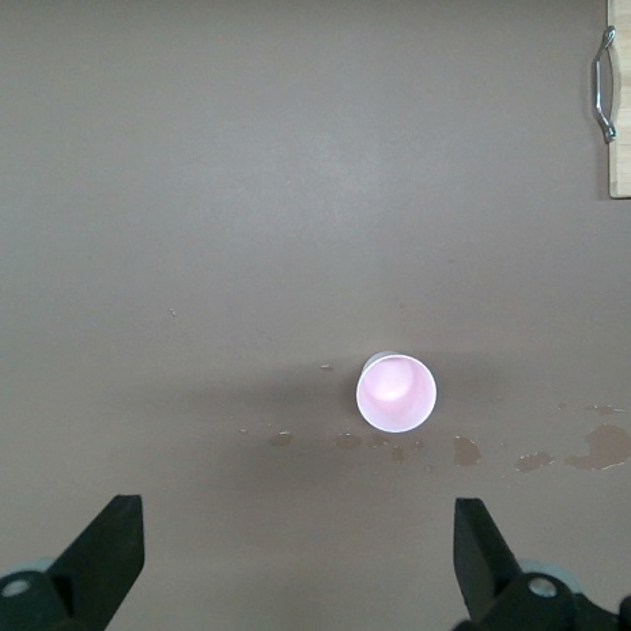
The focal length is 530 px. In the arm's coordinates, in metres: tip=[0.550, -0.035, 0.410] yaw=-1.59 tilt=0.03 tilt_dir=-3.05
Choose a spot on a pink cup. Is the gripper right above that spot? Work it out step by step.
Pink cup: pixel (395, 392)
Spot straight below the gripper: (324, 323)
Error right in the image ~ 0.076 m
Error up in the image ~ -0.078 m
Image right, in the arm's axes = (cos(yaw), sin(yaw)) = (cos(-1.59), sin(-1.59)) = (-0.019, -1.000)
Image up, in the arm's axes = (-sin(yaw), cos(yaw)) = (1.000, -0.019)
Move = error right * image right + error up * image up = 0.076 * (-0.019, -1.000) + (-0.078) * (1.000, -0.019) = (-0.079, -0.075) m
New position = tip + move = (0.550, -0.035) + (-0.079, -0.075) = (0.471, -0.110) m
Distance to move = sqrt((-0.079)**2 + (-0.075)**2) = 0.109 m
Lined up (within 0.02 m)? 0.109 >= 0.02, so no
